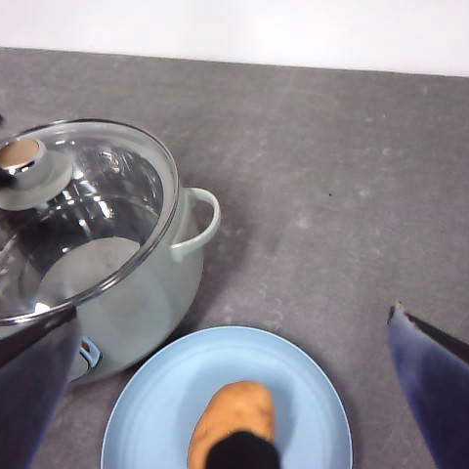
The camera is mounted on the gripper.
If the photo is revealed on screen with a downward wipe, which of the lid or the potato shows up first? -> the lid
If the photo is trimmed a little at a time from the top, which of the lid or the potato gets cut off first? -> the lid
If you stood where the camera is, facing the same way, which way, right or left, would you turn your head to look straight at the plate located at (x=159, y=407)? -> left
In image pixels, stepping by dx = x of the lid minus x of the potato moves you which way, right or left? -> left
Which side of the potato, left or right from the camera's view, is farther from the lid for a hand to reach in? -> right
Ignoring the half of the frame that the part of the plate located at (x=159, y=407) is in, which half remains to look at, left or right? -> right
